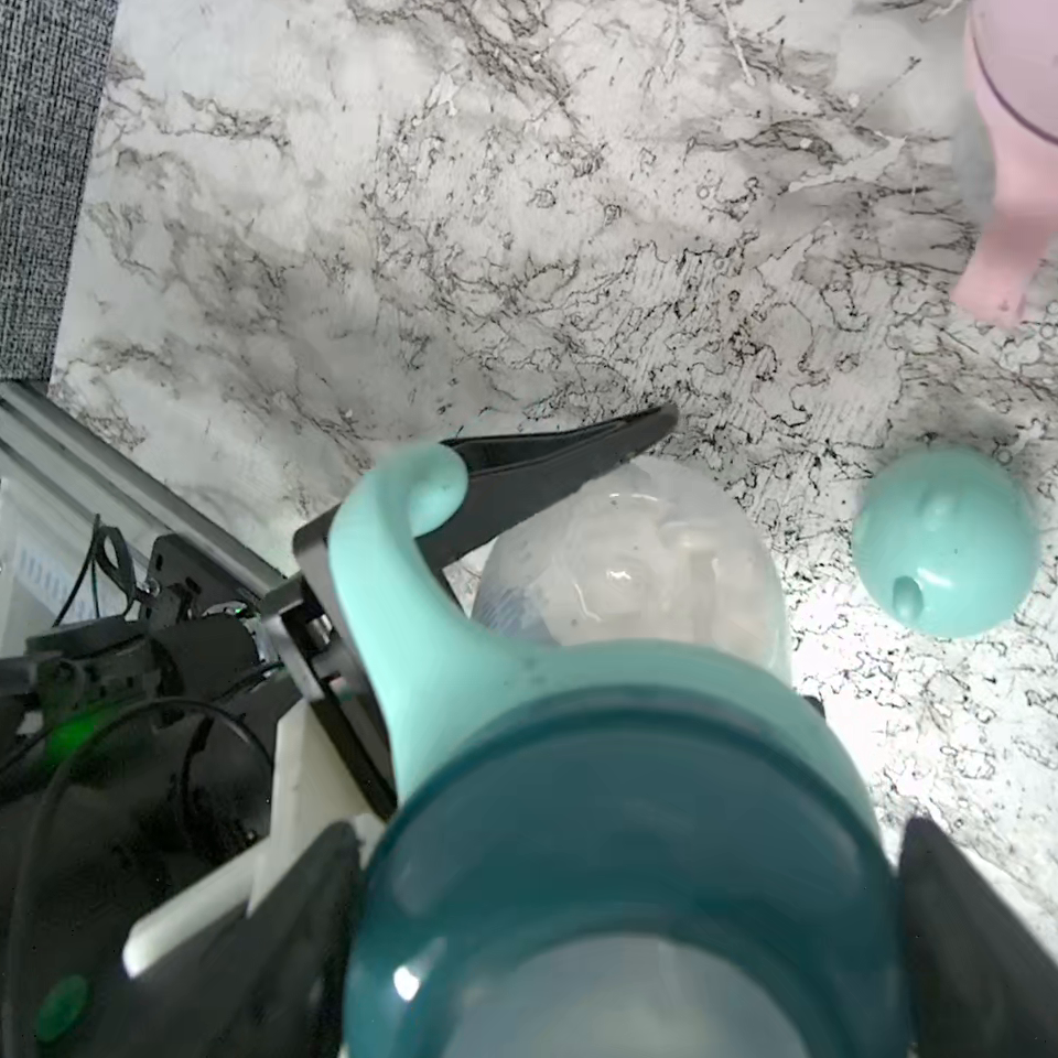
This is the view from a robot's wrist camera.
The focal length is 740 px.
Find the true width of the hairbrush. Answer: not in view
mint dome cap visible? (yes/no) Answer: yes
